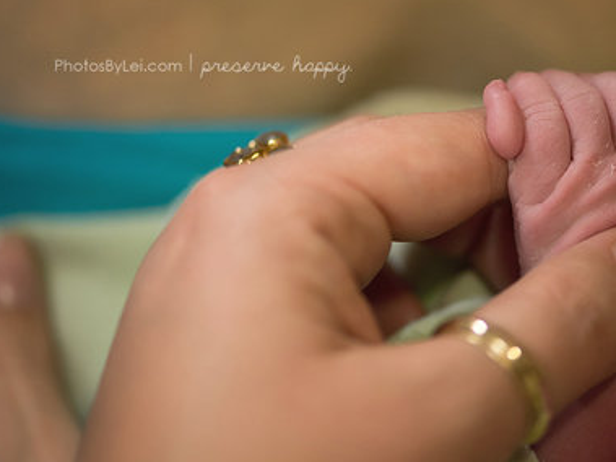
Input: Tell me the distance between the camera and the gold wedding ring at [507, 363]. Give it in meters. Roughly is fine.
Output: 0.14m
Input: Please compute the straight-line distance between the spot at pixel [169, 324] and the spot at pixel [589, 350]. Give it in meters. Roughly is fine.
Output: 0.06m
Input: depth of the spot at pixel [594, 173]
Give it in meters. Roughly is fine.
Output: 0.18m
